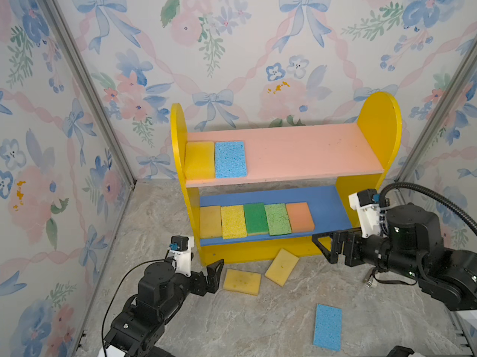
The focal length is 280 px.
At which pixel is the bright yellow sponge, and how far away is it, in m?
(232, 216), 0.912 m
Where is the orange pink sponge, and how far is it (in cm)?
(299, 215), 90.6 cm
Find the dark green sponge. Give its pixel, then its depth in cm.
(256, 225), 89.2 cm
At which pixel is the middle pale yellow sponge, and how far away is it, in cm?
(209, 217), 90.7 cm
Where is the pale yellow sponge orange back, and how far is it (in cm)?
(285, 263), 96.0 cm
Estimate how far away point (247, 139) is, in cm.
76.4
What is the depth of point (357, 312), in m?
0.875
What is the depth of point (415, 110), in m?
1.008
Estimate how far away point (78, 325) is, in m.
0.895
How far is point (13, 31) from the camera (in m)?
0.643
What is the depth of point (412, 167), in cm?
116.0
